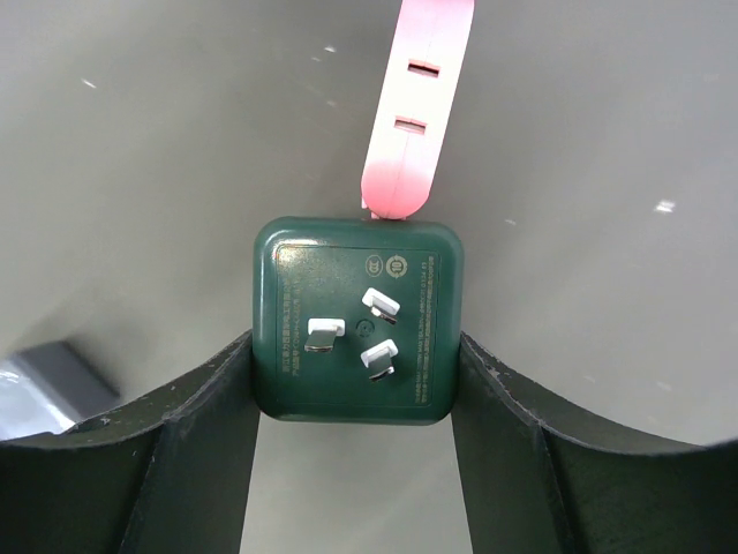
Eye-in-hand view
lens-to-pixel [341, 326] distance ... 11.9 centimeters
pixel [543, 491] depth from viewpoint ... 7.1 centimeters
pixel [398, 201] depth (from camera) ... 11.0 centimeters
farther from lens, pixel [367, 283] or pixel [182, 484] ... pixel [367, 283]
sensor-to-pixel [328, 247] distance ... 11.9 centimeters
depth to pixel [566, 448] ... 6.4 centimeters
